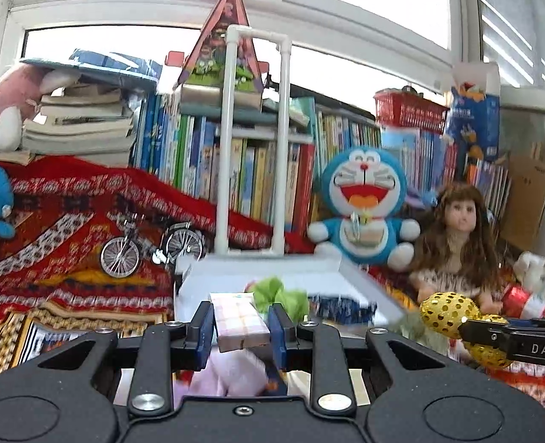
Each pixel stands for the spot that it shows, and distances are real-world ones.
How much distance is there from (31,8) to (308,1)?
0.71 metres

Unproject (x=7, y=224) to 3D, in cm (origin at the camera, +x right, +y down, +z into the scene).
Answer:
(-42.5, 0.1, 38.1)

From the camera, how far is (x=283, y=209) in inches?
23.37

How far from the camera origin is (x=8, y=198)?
1.195 ft

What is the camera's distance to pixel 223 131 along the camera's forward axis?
543 millimetres

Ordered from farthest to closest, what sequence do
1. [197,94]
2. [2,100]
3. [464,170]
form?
[464,170] > [197,94] > [2,100]

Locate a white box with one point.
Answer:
[288, 271]

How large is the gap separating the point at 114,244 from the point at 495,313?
26.11 inches

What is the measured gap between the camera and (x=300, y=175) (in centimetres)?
65.8

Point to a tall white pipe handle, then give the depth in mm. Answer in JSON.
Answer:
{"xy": [283, 143], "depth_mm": 586}

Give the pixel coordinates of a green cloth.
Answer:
(280, 295)

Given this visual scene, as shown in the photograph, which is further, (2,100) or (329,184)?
(329,184)

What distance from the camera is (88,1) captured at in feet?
1.73

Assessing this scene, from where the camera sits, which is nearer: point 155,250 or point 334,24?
point 155,250

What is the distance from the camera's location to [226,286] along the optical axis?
1.567 ft

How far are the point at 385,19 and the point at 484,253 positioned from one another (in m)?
0.71

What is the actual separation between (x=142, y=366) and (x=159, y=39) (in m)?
0.79

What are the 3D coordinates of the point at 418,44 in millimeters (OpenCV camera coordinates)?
(479, -564, 827)

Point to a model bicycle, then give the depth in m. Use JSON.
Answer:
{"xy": [148, 246], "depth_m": 0.513}

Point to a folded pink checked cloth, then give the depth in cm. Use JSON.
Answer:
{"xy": [239, 327], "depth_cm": 13.2}

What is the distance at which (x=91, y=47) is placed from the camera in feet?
1.95

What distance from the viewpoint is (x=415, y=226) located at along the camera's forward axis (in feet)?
1.90

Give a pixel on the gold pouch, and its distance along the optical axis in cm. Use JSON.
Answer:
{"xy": [446, 312], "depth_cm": 25.7}
